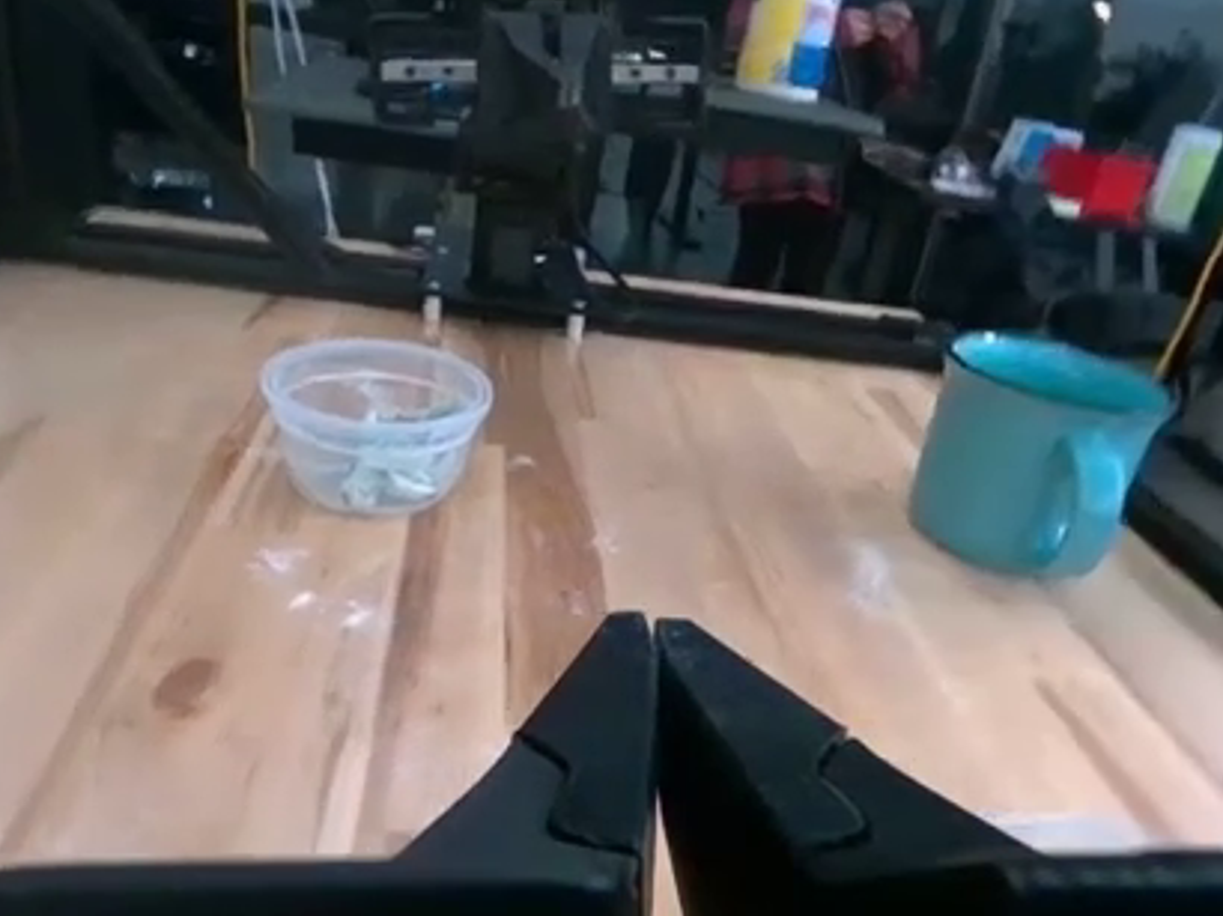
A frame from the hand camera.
Question: To look directly at the teal mug, should a person facing the camera head-on turn left or right?
Answer: left

Question: To slide the teal mug away from the centre of the photo, which side of it should you push on, right or left?
Answer: left

